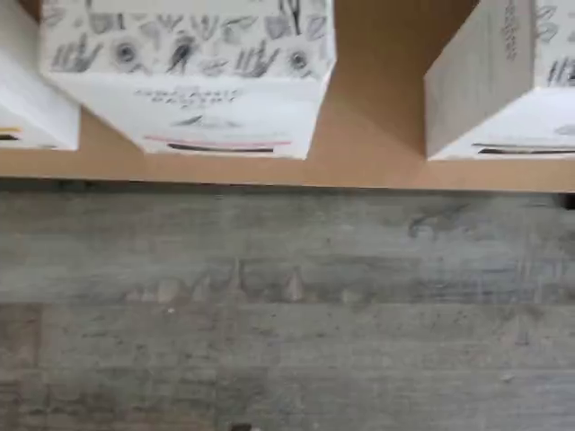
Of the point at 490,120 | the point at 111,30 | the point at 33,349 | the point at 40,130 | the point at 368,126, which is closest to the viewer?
the point at 111,30

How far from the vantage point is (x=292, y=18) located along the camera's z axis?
8.81 inches

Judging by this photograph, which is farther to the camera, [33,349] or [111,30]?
[33,349]

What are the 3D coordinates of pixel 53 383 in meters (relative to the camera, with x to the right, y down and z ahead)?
(-0.202, 0.133, 0.456)

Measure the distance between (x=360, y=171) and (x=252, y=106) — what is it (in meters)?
0.162

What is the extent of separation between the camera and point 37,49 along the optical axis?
0.323 metres

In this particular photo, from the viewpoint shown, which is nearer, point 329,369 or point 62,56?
point 62,56

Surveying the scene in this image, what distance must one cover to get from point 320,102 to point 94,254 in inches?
11.25

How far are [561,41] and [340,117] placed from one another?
19.9 centimetres

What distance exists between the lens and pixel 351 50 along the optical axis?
41.2 centimetres

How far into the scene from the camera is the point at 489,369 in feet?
1.531

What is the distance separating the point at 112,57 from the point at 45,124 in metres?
0.148

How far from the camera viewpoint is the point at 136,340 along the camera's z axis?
0.461 meters

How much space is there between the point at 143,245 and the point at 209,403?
0.145 metres

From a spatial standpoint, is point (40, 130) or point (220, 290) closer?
point (40, 130)

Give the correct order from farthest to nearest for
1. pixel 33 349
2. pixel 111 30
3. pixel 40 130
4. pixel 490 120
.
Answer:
pixel 33 349 > pixel 40 130 > pixel 490 120 > pixel 111 30

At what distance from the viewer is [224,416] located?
0.457m

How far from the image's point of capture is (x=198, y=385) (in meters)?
0.459

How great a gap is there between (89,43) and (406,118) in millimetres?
252

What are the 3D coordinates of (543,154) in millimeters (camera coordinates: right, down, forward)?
(174, -49, 382)

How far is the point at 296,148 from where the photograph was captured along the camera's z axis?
14.40 inches

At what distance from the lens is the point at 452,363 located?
18.35 inches

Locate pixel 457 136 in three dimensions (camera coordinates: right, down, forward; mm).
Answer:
(100, -54, 334)
